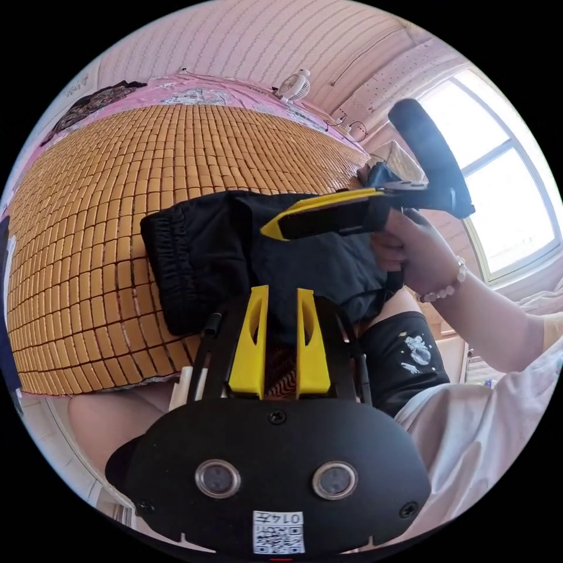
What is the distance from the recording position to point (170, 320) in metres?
0.157

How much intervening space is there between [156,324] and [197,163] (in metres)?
0.332

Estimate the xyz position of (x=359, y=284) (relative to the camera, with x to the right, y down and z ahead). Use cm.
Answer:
(16.7, -0.7, 34.5)

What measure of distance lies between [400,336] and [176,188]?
0.538 m

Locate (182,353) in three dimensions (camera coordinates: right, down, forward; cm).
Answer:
(-13.2, 8.6, 18.1)

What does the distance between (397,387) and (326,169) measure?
670mm

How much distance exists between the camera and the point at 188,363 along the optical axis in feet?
0.598

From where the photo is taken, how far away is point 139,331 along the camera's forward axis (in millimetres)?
160

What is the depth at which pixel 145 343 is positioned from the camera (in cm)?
16.0

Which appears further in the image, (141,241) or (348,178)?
(348,178)

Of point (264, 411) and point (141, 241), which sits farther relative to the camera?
point (141, 241)

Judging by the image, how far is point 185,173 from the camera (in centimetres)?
25.0

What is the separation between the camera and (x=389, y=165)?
1.726 feet

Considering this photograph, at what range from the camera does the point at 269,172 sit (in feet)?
1.186

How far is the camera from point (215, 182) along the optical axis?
0.901ft

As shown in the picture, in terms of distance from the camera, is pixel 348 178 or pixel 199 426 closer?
pixel 199 426

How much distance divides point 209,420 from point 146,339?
19.4 cm

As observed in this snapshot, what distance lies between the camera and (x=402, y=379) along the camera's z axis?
0.228 meters

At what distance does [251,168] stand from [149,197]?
248mm

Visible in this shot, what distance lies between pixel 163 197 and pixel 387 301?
56.0 cm

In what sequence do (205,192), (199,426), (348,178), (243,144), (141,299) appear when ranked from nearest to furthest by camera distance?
(199,426)
(141,299)
(205,192)
(243,144)
(348,178)

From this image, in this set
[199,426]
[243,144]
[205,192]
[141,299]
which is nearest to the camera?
[199,426]

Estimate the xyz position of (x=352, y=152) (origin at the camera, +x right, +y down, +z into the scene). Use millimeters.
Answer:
(437, -857, 792)
